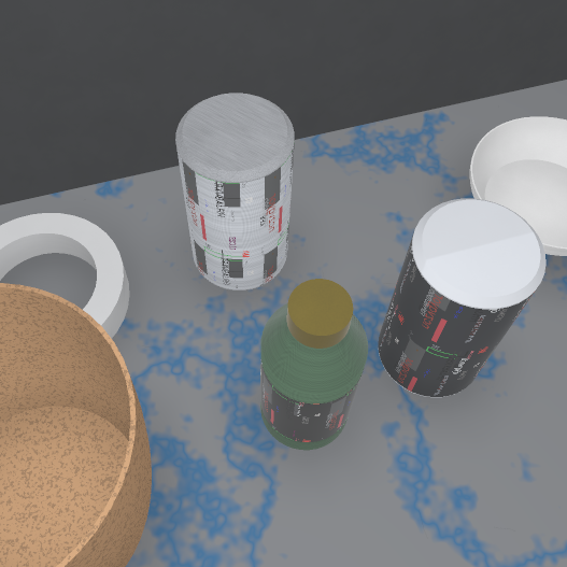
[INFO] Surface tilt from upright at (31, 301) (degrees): 1 deg
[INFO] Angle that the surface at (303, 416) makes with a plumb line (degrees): 0 deg
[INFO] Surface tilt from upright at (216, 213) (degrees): 0 deg
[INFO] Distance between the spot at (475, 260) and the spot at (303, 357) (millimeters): 96 millimeters
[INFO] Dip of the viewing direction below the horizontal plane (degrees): 59 deg
